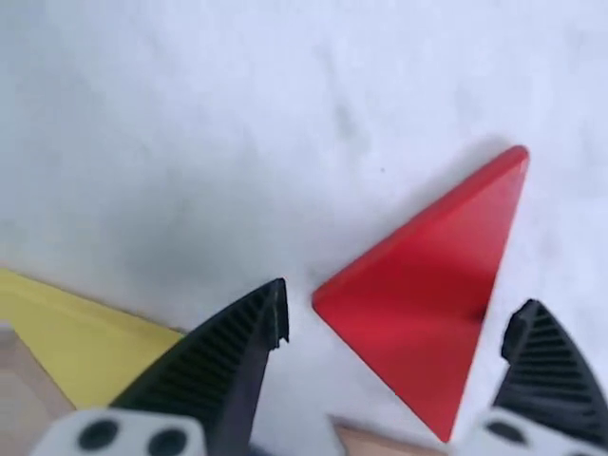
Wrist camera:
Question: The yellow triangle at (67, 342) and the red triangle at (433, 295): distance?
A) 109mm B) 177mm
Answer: A

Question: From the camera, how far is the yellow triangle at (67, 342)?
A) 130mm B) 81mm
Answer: A

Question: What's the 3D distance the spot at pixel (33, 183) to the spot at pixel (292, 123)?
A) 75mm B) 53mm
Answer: A

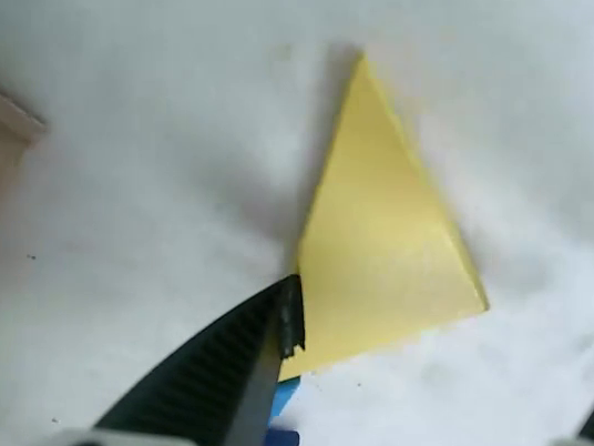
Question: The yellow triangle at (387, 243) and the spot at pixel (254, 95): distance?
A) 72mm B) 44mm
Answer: B

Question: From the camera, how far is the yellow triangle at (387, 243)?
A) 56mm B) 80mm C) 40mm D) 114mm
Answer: D

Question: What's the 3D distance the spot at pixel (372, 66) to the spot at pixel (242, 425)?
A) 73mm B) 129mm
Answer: A

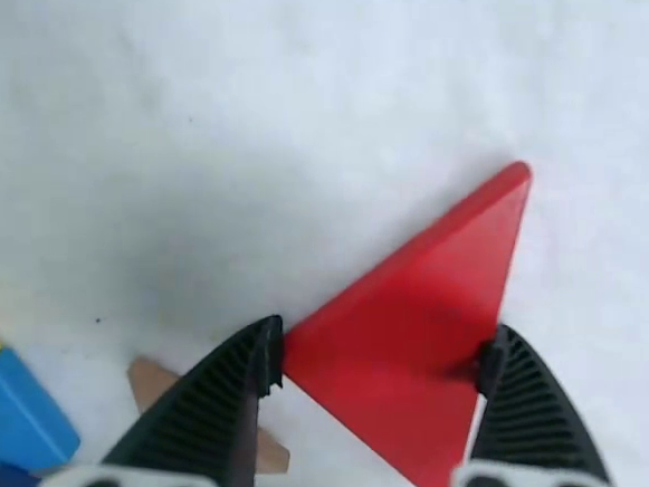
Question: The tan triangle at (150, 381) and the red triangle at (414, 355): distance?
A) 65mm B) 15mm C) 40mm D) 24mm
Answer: A

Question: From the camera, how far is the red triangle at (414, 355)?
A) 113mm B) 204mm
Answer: A

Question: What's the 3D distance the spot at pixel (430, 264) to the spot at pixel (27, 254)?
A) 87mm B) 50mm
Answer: A

